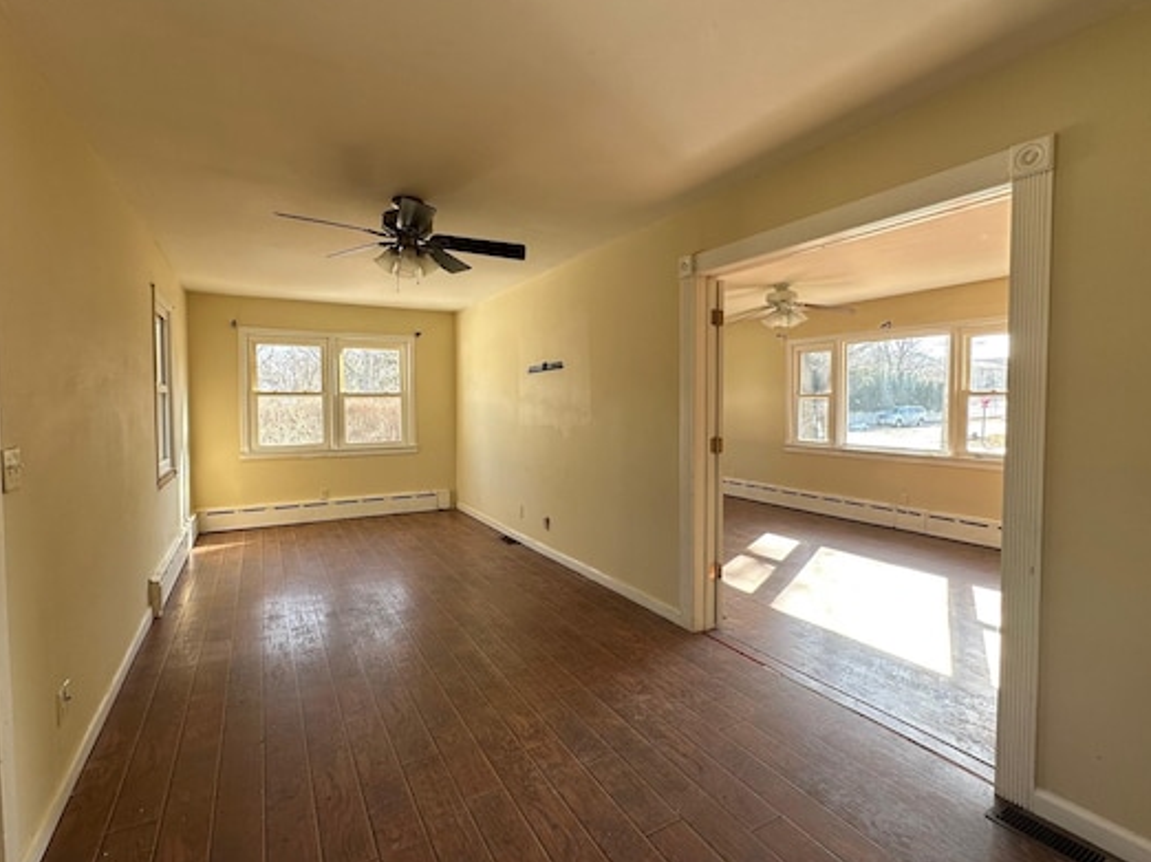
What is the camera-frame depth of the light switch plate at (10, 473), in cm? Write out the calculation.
Opposite edges: (11, 447), (12, 492)
Real span across the line of sight ≈ 12.3 cm
Span in the image = √((12 - 11)² + (492 - 447)²) = 45 px
Focal length ≈ 600 px
Distance = focal length · real span / span in the image = 600 · 12.3 / 45 = 164.0 cm
